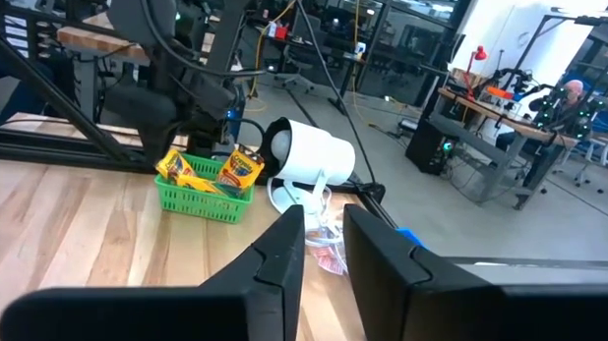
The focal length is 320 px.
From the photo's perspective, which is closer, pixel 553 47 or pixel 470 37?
pixel 553 47

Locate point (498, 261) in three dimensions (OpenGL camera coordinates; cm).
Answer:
(145.8, -68.7, -240.8)

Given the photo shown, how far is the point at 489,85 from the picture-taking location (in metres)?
3.454

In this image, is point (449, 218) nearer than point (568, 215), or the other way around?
point (449, 218)

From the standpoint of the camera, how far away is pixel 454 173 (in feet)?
11.532

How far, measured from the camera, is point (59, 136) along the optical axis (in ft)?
1.927

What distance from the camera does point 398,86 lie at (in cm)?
515.5

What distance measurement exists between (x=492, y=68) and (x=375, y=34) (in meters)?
1.666

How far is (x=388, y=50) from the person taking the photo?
4.837 metres

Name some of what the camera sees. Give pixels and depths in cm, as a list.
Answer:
- green bin (209, 201): 51.0 cm

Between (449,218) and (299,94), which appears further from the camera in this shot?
(299,94)

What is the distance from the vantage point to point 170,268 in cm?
42.6

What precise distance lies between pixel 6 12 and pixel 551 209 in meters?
4.922

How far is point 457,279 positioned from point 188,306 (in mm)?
50

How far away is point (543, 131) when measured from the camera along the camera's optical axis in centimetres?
290.8

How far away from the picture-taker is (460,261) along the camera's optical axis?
2.269 metres

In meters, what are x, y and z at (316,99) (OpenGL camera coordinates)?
(0.193, 1.131, -5.121)

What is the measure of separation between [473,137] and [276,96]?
256.5cm
